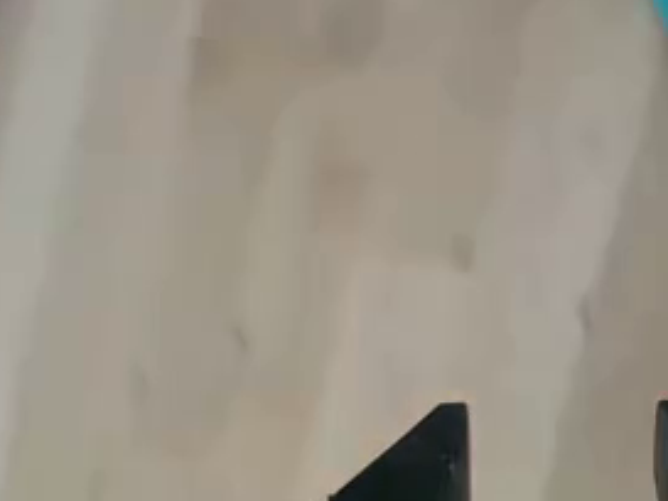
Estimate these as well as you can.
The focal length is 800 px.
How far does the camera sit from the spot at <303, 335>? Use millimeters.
Roughly 315 millimeters.
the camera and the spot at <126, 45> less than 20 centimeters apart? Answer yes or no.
No.
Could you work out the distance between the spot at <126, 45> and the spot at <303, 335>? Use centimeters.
Roughly 14.9 centimeters.
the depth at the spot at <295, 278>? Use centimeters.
Roughly 31.9 centimeters.
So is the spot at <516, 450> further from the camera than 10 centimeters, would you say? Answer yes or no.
Yes.
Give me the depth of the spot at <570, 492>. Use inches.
Roughly 10.4 inches.
